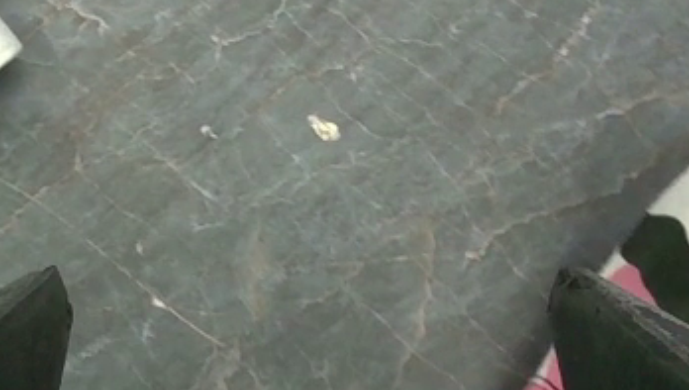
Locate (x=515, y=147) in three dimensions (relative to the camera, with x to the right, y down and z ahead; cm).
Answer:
(5.2, -1.5, 26.4)

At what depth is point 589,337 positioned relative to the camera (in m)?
0.131

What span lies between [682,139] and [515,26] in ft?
0.210

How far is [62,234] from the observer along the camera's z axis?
0.232 m

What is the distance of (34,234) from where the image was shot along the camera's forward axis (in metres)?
0.231

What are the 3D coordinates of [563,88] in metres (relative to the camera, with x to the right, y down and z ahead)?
(0.070, -0.034, 0.276)

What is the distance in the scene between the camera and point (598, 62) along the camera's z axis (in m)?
0.282

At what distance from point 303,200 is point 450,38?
0.076m

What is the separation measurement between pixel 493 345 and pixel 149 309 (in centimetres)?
9.4

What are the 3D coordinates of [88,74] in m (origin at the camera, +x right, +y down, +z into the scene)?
(-0.077, -0.036, 0.253)

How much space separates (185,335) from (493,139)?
110mm

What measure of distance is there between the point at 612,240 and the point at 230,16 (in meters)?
0.135

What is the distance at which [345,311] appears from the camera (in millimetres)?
235

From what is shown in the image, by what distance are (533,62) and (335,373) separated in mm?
121

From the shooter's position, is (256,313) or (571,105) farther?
(571,105)

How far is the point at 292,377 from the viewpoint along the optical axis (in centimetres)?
22.5

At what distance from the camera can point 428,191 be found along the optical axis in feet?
0.833

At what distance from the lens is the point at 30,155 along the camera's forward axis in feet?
0.788

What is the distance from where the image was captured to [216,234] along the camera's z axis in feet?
0.783

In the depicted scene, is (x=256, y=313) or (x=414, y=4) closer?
(x=256, y=313)
